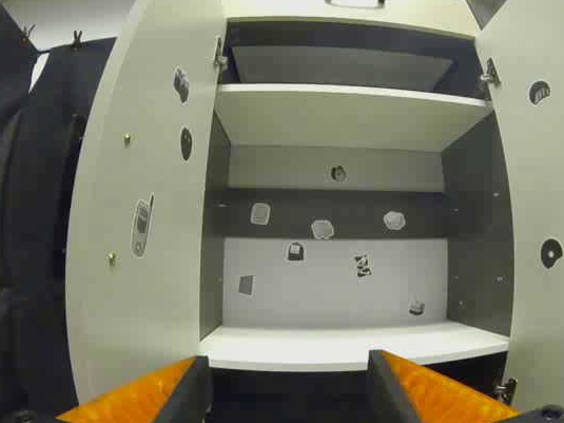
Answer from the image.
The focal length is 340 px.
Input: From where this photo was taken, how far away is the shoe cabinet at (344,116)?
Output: It's about 64.3 cm away.
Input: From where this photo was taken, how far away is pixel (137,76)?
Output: It's about 25.4 cm away.
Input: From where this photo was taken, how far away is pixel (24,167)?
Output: It's about 92.2 cm away.
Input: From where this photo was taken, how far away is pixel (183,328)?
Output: It's about 39.8 cm away.
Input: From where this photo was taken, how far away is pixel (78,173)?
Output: It's about 20.4 cm away.
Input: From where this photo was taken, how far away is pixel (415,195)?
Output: It's about 79.3 cm away.
